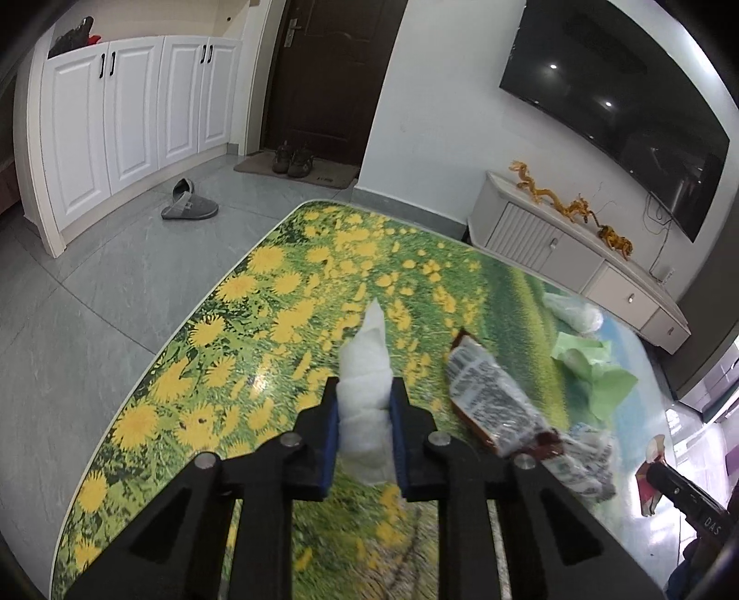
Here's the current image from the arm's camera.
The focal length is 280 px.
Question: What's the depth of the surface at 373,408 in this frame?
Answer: Around 106 mm

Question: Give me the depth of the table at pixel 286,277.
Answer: Around 228 mm

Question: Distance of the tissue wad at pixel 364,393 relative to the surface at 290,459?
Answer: Around 47 mm

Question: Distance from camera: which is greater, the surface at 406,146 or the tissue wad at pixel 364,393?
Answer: The surface at 406,146

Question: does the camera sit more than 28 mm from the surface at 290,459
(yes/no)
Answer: Yes

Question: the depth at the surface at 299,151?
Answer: Around 1524 mm

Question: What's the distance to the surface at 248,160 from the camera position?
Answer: Around 1656 mm

